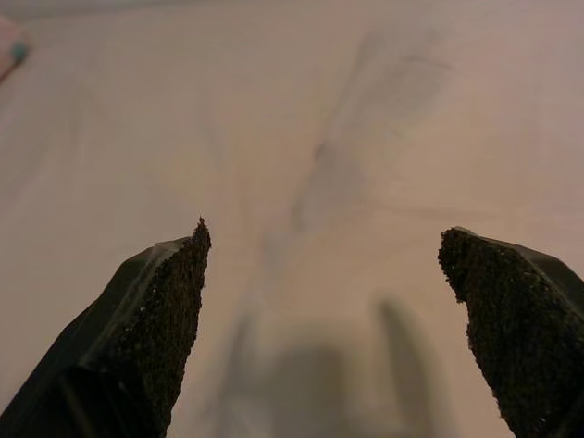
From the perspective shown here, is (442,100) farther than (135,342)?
Yes

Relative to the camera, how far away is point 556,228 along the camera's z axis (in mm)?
181

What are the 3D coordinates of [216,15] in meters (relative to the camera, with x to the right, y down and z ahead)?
(-0.167, -0.448, 0.812)

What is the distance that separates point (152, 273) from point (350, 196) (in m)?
0.17

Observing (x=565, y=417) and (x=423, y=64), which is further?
(x=423, y=64)

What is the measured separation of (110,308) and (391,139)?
8.68 inches

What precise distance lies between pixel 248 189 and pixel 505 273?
35.4 centimetres

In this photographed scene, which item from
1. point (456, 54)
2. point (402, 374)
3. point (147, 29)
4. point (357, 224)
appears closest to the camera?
point (402, 374)

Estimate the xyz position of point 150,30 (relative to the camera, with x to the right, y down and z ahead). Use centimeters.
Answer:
(-31.3, -41.7, 81.6)

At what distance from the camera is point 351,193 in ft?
0.76

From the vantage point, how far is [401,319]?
171mm

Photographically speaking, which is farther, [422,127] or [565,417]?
[422,127]

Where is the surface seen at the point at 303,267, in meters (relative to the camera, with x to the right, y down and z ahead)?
(0.006, 0.027, 0.208)

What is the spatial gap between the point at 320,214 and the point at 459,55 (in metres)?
0.17

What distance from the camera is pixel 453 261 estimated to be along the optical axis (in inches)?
4.06

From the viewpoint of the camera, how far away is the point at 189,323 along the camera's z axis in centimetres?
9.0

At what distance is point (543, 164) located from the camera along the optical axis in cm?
20.7

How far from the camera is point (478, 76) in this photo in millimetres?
262

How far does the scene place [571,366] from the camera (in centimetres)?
6.0

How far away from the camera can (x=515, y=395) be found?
0.243ft

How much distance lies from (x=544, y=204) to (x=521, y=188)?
0.01m

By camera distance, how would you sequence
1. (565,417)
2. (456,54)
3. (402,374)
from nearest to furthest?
(565,417), (402,374), (456,54)
